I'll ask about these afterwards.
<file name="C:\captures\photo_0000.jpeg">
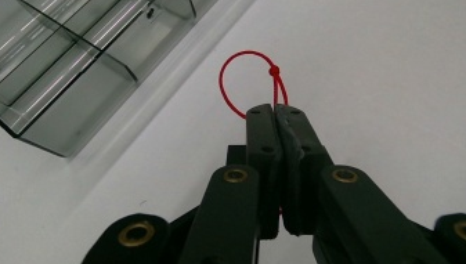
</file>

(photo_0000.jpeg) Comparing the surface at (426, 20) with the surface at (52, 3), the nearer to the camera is the surface at (426, 20).
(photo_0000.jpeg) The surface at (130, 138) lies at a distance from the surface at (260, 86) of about 3 inches.
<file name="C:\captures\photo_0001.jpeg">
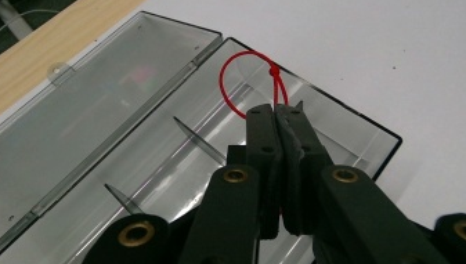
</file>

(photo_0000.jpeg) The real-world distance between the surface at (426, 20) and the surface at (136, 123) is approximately 8 inches.
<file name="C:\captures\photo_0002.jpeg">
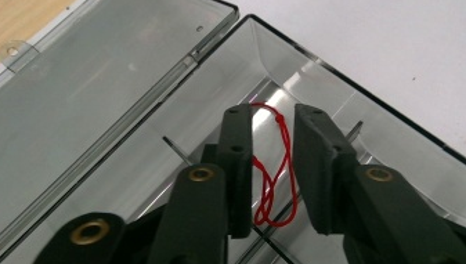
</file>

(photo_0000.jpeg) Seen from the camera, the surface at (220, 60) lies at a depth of 8 inches.
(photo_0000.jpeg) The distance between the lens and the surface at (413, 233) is 2 inches.
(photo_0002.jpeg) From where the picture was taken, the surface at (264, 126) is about 6 inches away.
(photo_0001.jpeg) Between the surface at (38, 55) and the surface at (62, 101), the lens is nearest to the surface at (62, 101).
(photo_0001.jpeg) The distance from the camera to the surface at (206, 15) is 11 inches.
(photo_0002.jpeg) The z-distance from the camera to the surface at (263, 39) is 5 inches.
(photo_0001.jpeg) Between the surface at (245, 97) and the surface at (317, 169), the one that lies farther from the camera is the surface at (245, 97).
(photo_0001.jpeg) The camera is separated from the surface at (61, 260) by 8 inches.
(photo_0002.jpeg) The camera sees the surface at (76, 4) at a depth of 8 inches.
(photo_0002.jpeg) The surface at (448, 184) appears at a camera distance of 4 inches.
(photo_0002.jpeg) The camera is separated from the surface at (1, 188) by 7 inches.
